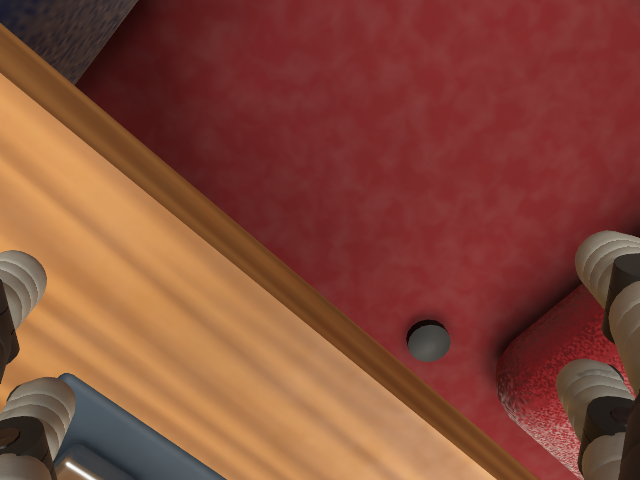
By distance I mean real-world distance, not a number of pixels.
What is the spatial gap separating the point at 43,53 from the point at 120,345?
17.18 inches

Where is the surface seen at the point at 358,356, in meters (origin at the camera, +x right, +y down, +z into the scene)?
(0.021, 0.064, 0.280)

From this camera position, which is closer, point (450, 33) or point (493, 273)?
point (450, 33)

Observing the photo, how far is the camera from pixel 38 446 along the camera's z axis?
0.373 feet

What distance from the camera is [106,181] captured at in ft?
0.77

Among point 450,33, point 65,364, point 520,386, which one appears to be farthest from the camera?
point 520,386

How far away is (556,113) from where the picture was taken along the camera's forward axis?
3.055ft

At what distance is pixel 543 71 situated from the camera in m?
0.91

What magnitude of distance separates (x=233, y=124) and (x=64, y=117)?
0.72 meters

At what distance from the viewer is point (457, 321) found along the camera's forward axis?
1075mm

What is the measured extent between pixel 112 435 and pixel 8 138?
0.534 ft

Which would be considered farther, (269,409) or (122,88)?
(122,88)

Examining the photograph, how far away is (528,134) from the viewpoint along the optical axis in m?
0.94

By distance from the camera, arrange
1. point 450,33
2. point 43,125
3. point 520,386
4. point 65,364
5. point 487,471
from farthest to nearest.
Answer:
point 520,386 > point 450,33 > point 487,471 > point 65,364 > point 43,125

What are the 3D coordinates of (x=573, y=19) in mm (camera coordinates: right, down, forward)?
(437, -380, 878)

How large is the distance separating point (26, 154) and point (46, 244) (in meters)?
0.04

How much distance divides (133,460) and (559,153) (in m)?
0.92

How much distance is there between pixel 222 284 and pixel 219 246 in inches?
0.74

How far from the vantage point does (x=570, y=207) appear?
0.99 metres

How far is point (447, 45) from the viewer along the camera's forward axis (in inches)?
34.99

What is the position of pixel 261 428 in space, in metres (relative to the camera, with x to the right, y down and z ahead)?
(-0.032, 0.104, 0.282)

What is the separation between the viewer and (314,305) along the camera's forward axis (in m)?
0.29

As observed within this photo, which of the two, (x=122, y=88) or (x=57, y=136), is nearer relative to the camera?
(x=57, y=136)
